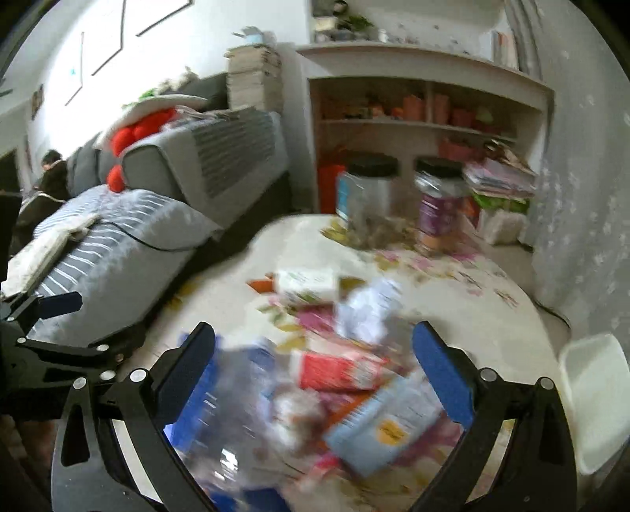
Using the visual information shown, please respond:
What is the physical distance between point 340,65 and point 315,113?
9.42 inches

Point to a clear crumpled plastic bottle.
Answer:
(236, 414)

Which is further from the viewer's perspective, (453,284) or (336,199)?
(336,199)

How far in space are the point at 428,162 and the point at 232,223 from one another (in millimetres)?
581

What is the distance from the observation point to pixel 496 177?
2.403ft

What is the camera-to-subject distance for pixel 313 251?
44.7 centimetres

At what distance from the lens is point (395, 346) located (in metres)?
0.232

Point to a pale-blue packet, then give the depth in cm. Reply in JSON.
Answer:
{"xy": [386, 429], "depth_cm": 16.5}

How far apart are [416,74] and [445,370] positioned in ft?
2.872

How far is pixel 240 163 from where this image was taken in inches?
28.83

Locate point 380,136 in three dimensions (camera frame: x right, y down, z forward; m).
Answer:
(0.327, -0.611, 1.090)

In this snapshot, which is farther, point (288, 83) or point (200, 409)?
point (288, 83)

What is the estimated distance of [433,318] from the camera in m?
0.299

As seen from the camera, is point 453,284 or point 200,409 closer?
point 200,409

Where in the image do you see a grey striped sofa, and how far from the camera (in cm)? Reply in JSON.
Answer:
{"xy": [118, 244], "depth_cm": 31.2}

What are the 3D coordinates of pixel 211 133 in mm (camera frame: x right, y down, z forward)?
(-287, -342, 566)

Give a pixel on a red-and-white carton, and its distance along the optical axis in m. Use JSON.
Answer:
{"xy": [338, 370], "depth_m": 0.213}

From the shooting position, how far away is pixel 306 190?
126.3 centimetres

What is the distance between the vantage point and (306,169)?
1210 millimetres

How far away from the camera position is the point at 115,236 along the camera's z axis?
0.321 m

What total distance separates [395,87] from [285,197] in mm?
770
